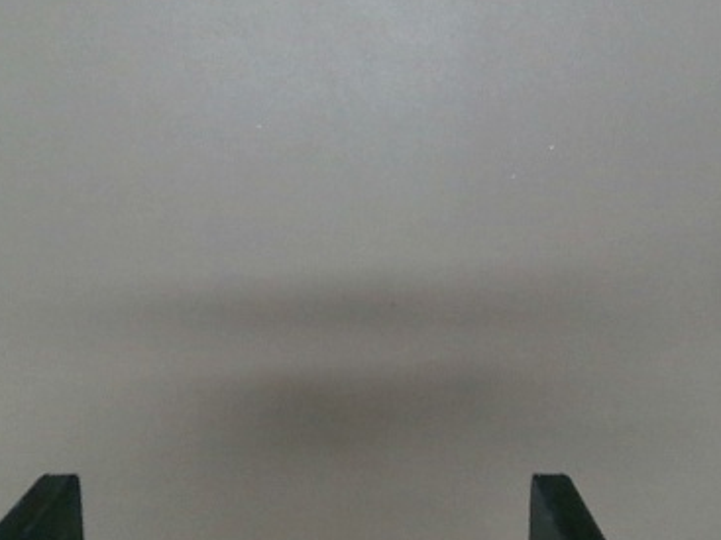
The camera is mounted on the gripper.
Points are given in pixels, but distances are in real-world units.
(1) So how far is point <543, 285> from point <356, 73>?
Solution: 7.7 inches
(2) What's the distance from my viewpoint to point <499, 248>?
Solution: Its depth is about 20.9 inches.
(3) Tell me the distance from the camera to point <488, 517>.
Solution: It's 22.1 inches away.
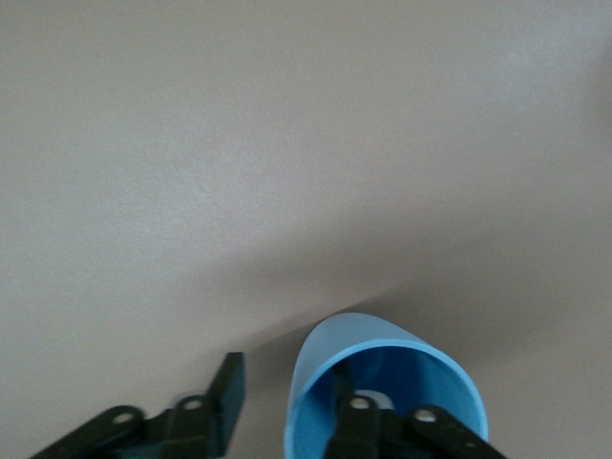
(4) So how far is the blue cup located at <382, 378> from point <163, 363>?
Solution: 5.3 inches
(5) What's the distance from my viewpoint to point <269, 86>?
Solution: Its depth is about 8.9 inches.
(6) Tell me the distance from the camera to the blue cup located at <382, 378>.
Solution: It's 8.9 inches away.
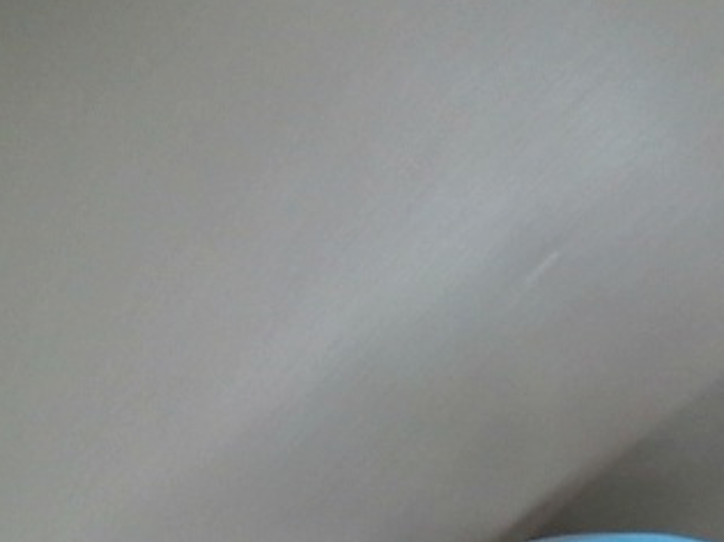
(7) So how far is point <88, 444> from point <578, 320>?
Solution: 5.2 inches
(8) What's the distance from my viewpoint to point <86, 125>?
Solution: Its depth is about 9.6 inches.
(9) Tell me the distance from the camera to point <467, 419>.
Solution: It's 8.8 inches away.
